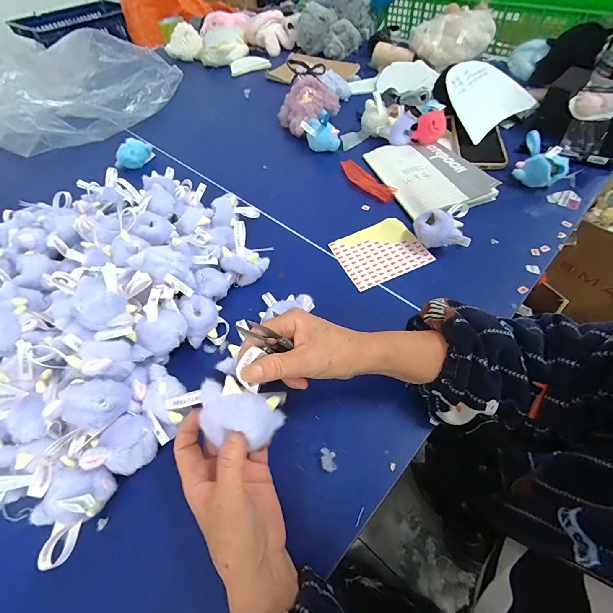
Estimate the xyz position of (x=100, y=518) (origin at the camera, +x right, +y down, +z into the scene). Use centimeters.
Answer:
(-19.9, 20.5, 29.8)

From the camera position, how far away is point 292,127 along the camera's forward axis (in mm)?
634

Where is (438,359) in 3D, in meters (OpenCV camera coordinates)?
(0.122, 0.048, 0.284)

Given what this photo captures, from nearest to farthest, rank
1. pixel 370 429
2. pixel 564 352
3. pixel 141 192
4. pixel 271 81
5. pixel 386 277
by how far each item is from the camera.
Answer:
pixel 564 352, pixel 370 429, pixel 386 277, pixel 141 192, pixel 271 81

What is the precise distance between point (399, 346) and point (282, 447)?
0.523 feet

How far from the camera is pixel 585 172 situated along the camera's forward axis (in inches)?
19.98

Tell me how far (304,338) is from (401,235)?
0.943 feet

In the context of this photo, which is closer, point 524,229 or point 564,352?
point 564,352

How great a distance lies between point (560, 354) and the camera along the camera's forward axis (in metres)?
0.274

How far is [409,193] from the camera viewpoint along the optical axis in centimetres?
50.0

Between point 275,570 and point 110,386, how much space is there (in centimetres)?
21.6

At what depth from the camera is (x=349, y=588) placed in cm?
38.8

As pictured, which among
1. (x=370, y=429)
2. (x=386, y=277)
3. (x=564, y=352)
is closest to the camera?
(x=564, y=352)

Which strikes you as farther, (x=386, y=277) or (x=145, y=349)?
(x=386, y=277)

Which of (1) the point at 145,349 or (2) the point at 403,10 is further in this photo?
(2) the point at 403,10

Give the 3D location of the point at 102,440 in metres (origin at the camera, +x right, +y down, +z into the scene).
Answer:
(-0.198, 0.130, 0.299)

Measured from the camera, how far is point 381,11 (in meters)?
0.883

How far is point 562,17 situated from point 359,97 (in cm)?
47.8

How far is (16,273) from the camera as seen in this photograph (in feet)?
1.320

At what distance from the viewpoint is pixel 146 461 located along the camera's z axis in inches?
12.36

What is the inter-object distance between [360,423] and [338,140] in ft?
1.667

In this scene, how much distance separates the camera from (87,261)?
0.418m

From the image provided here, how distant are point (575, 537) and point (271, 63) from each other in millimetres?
1086
